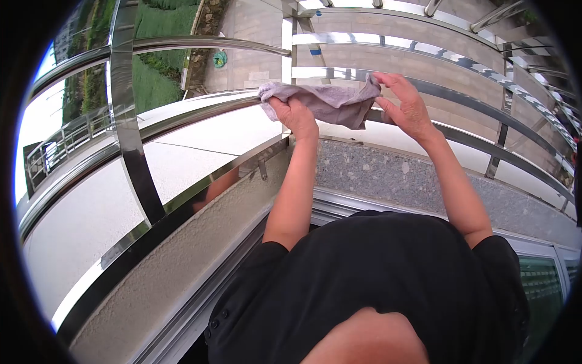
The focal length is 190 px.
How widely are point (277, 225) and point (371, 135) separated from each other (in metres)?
0.48

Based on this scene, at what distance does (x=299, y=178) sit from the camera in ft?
1.16

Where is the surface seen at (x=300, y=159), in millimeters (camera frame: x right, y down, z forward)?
(17, -42, 353)

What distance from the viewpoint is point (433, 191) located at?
14.62 inches

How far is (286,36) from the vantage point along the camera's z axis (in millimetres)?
384

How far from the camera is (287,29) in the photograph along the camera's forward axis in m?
0.37

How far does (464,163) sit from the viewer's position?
0.45m

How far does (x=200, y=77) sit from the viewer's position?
24.344 feet

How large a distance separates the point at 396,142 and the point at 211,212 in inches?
23.08

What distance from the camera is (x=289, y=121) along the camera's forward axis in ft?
1.13

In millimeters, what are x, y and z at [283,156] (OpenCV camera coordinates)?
(-20, -66, 484)

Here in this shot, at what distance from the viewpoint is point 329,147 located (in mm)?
460

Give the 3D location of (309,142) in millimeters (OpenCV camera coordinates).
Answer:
(35, -75, 352)

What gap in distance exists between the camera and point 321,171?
498mm

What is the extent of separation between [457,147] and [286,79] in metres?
0.59
